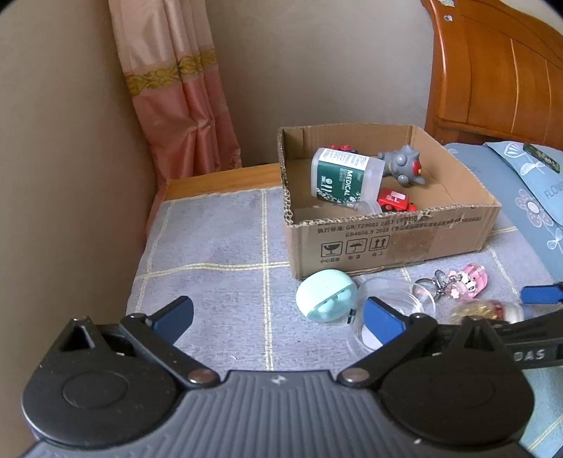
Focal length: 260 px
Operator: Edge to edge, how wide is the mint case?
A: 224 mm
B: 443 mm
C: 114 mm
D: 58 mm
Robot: D
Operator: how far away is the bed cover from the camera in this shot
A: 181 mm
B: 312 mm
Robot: B
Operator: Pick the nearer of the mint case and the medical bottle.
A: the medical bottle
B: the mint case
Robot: B
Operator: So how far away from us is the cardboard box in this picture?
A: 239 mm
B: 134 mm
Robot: A
